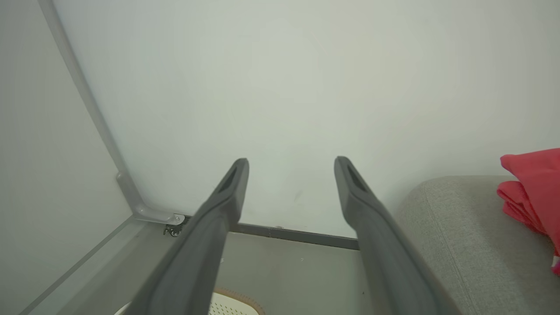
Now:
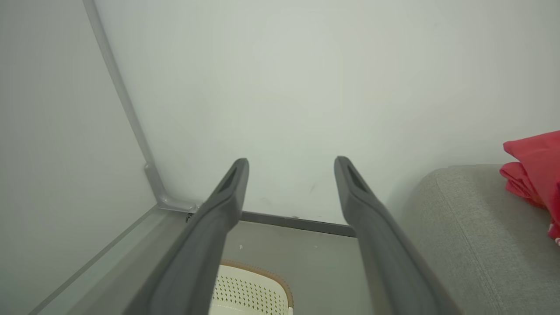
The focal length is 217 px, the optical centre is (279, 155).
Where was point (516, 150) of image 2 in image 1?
[516, 167]
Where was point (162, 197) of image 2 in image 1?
[138, 207]
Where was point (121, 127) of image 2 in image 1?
[89, 134]
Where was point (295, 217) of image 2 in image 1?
[279, 227]
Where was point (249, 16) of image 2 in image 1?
[219, 13]
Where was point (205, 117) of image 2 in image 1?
[179, 122]
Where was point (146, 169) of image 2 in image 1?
[118, 179]
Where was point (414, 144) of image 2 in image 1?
[403, 152]
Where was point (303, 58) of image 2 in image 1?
[280, 59]
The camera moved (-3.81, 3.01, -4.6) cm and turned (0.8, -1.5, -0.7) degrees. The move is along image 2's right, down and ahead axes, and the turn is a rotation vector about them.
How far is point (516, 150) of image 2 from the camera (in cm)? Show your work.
Same point in image 1: (516, 167)
Lens distortion: too large to triangulate
Depth ≈ 29.5 cm
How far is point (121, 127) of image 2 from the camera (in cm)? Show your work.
Same point in image 1: (89, 134)
Lens distortion: too large to triangulate
Depth ≈ 67.3 cm
